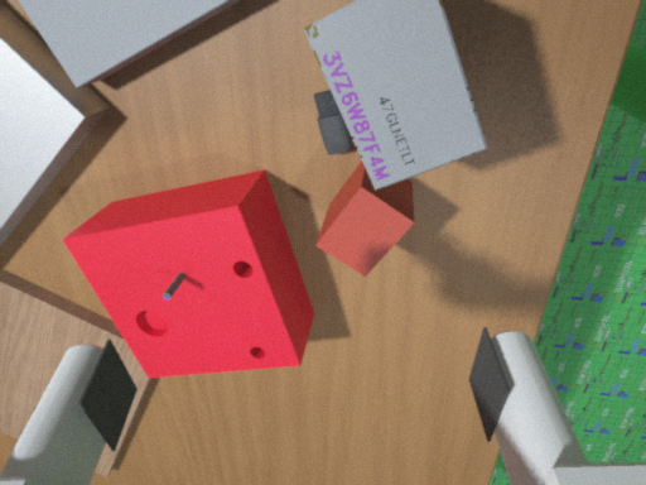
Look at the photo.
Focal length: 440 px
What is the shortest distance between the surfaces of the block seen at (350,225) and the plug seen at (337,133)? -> 0.9 centimetres
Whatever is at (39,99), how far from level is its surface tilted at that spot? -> 0°
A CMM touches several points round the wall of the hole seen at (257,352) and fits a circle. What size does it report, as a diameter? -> 1.0 centimetres
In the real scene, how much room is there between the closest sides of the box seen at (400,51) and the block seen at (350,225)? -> 1.8 centimetres
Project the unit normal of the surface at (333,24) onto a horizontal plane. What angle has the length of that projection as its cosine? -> 89°
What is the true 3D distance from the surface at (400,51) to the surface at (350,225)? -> 9.4 centimetres
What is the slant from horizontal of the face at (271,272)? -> 89°
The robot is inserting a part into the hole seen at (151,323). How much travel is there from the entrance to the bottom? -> 0.6 centimetres
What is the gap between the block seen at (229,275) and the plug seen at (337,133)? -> 4.0 centimetres
